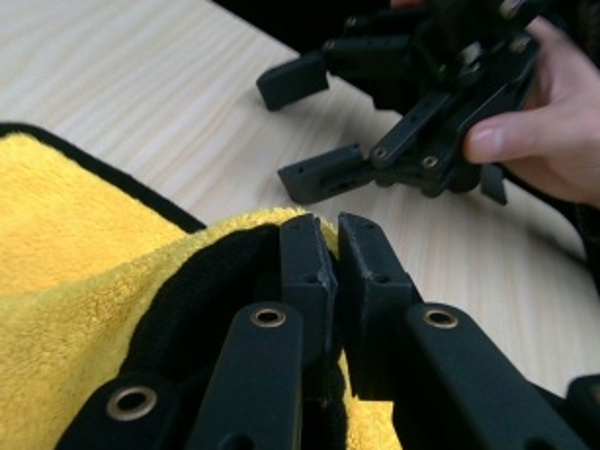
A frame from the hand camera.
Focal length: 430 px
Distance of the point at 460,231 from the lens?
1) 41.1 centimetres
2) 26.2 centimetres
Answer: 2
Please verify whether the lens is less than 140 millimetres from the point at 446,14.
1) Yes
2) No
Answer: 2
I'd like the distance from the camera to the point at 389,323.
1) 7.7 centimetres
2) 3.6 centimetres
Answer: 1
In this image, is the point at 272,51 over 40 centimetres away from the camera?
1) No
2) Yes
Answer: 1
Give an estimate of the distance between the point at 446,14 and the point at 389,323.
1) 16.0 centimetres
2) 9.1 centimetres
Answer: 1
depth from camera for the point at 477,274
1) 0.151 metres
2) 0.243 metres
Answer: 2
